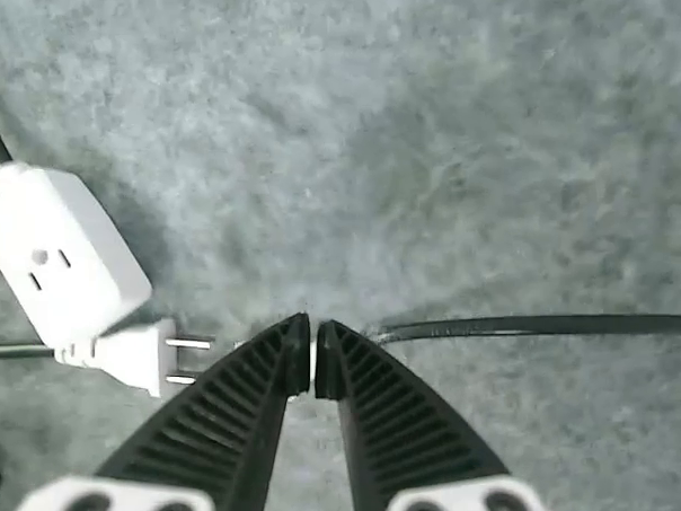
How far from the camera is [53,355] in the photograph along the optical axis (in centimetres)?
17.8

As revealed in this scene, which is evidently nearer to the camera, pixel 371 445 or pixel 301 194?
pixel 371 445

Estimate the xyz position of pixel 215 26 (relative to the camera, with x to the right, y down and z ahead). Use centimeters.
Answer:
(-3.8, -7.0, 15.6)

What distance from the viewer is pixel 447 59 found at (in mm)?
148

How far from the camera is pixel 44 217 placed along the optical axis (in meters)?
0.151

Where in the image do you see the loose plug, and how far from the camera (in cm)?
(133,355), 16.3 cm

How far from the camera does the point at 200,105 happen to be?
0.526 feet

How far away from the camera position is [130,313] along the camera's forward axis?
161 mm

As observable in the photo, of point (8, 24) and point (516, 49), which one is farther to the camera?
point (8, 24)

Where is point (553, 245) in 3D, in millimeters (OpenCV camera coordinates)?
(64, -3, 152)

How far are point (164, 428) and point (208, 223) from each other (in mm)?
86

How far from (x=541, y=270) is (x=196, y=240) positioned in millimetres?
109

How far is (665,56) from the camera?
140 millimetres

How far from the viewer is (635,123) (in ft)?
0.471

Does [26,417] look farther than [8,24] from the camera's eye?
Yes

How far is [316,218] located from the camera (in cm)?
16.1

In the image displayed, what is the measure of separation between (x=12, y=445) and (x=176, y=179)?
11.7 centimetres

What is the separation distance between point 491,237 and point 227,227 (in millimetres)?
83
